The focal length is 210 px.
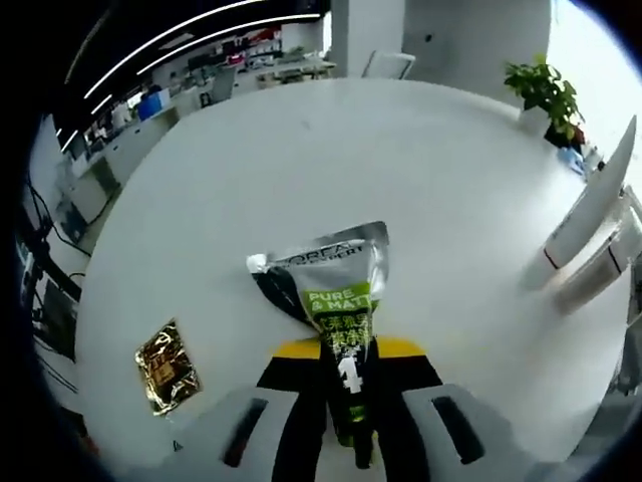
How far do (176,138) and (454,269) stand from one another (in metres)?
0.686

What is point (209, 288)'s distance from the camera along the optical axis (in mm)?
143

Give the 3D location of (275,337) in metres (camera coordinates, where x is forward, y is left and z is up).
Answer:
(0.123, 0.043, -0.059)

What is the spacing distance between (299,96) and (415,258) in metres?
0.561

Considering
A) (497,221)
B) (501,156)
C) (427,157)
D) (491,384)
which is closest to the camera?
(491,384)

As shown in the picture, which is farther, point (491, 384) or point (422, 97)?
point (422, 97)

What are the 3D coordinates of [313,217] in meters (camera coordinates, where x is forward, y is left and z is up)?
(0.186, 0.025, 0.026)

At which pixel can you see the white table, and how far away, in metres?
(401, 172), 0.229 metres

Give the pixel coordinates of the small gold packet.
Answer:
(165,353)

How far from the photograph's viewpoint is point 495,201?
204 millimetres

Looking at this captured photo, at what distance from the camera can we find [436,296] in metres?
0.138

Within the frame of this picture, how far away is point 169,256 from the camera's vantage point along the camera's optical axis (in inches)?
6.38

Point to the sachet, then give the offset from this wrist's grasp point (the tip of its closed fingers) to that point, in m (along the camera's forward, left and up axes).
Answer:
[331,290], offset (-0.007, 0.003, 0.026)

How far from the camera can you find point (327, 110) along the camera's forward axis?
37.6 cm

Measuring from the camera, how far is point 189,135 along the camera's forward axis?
388mm

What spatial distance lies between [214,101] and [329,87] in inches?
56.60

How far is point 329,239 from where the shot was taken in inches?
6.25

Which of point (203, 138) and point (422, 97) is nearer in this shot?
point (203, 138)

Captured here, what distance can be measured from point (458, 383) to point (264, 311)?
139 mm

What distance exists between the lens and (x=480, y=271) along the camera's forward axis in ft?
0.488
